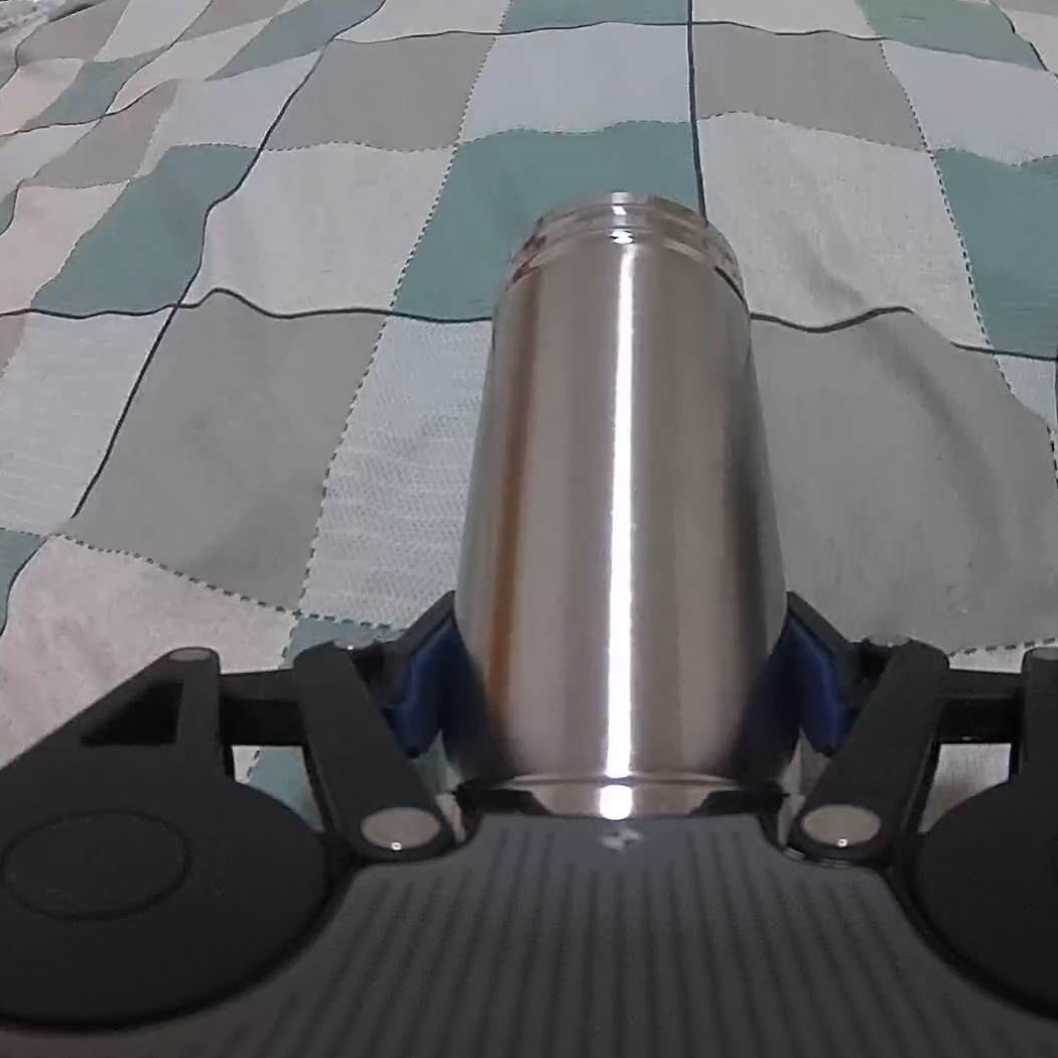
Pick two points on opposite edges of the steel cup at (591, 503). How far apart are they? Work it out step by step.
True span ~ 5.6 cm
Edge pixels: (466, 495), (775, 517)
Span in the image = sqrt((775 - 466)**2 + (517 - 495)**2) = 310 px
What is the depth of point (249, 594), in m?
0.173
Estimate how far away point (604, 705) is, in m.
0.101
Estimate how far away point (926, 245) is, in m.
0.241
